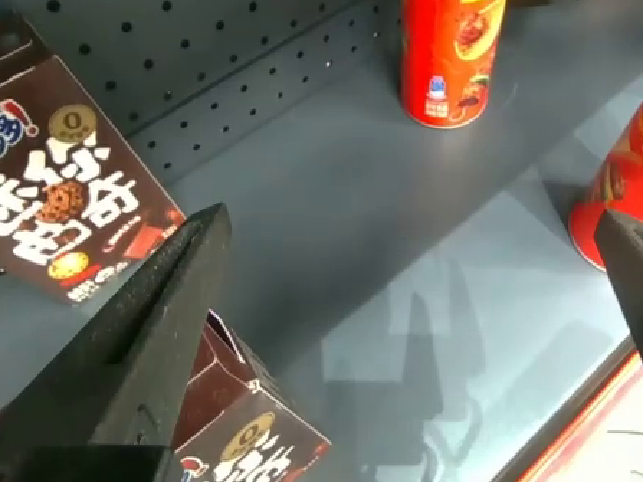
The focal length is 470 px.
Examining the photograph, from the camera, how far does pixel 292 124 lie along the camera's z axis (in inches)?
14.94

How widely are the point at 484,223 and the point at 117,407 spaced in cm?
28.1

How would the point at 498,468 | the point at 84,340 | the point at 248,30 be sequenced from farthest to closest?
the point at 248,30
the point at 498,468
the point at 84,340

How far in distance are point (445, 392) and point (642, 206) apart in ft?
0.482

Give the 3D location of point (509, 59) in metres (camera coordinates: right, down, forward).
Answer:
(0.157, -0.151, 0.383)

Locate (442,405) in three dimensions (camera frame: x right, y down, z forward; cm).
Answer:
(6.9, 9.3, 26.3)

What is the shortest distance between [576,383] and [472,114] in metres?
0.204

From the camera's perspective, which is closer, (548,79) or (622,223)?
(622,223)

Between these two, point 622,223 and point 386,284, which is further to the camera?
point 386,284

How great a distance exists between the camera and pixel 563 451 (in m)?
0.243

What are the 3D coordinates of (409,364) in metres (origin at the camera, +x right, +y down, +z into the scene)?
(0.052, 0.073, 0.277)

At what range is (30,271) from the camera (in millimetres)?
283

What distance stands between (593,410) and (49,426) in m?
0.270

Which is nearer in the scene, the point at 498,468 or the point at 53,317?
the point at 498,468

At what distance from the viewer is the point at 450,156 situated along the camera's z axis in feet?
1.130

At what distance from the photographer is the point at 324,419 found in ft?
0.881

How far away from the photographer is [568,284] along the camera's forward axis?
0.285 metres

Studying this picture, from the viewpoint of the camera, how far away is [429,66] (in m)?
0.316

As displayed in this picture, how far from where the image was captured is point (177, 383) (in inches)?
3.76

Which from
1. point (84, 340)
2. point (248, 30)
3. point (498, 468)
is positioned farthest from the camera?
point (248, 30)

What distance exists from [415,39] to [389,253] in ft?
0.463

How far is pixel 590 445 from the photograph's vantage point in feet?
0.804

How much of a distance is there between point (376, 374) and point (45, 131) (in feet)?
0.679
